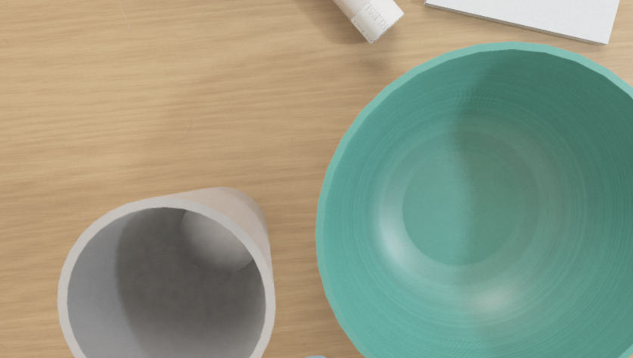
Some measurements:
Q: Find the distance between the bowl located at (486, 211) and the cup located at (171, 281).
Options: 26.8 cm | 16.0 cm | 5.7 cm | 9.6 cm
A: 16.0 cm
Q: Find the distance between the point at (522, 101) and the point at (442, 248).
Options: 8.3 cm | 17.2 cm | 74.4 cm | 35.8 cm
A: 8.3 cm
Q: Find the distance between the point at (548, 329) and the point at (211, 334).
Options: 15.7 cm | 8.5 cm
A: 15.7 cm
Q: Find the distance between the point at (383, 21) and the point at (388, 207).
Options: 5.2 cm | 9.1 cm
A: 9.1 cm
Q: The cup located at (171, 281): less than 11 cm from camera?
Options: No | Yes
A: No
